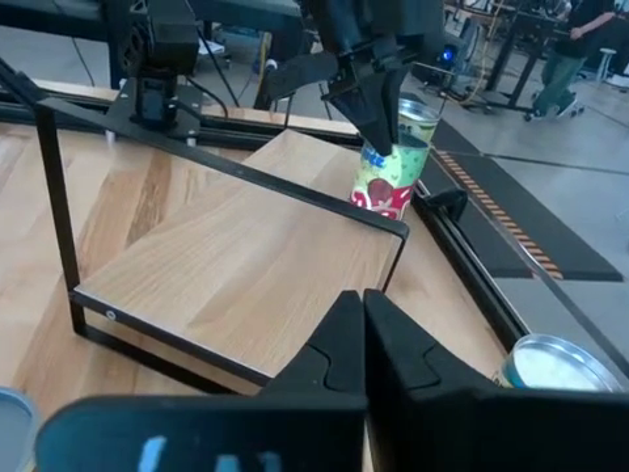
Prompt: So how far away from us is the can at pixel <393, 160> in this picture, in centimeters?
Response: 41.0 centimeters.

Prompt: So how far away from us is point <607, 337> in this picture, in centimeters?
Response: 187.7 centimeters.

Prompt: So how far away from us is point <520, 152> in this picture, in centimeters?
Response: 349.1 centimeters.

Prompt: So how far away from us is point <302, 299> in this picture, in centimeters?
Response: 33.5 centimeters.

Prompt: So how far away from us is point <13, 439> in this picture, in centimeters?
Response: 20.1 centimeters.

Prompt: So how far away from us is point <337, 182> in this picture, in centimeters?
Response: 51.5 centimeters.

